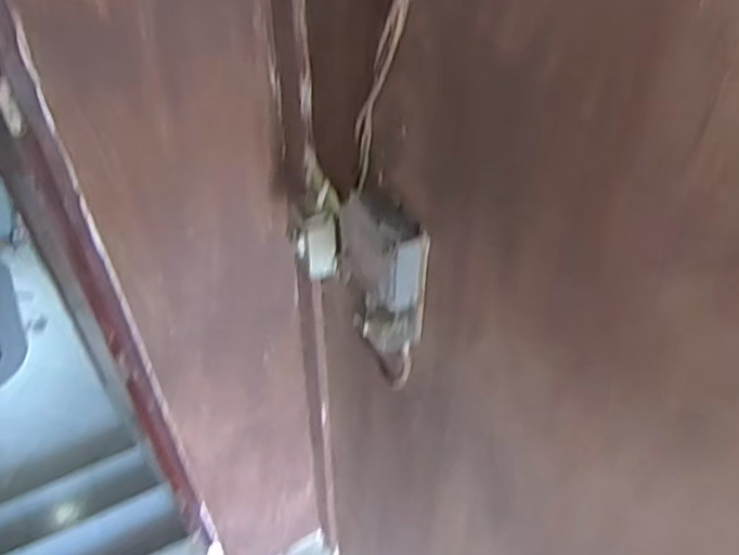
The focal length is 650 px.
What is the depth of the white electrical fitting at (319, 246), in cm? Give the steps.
Opposite edges: (318, 213), (319, 281)
True size ≈ 12.7 cm
Size in pixels = sqrt((319 - 318)^2 + (281 - 213)^2) = 68 px
Distance = focal length * true size / size in pixels = 650 * 12.7 / 68 = 121.4 cm
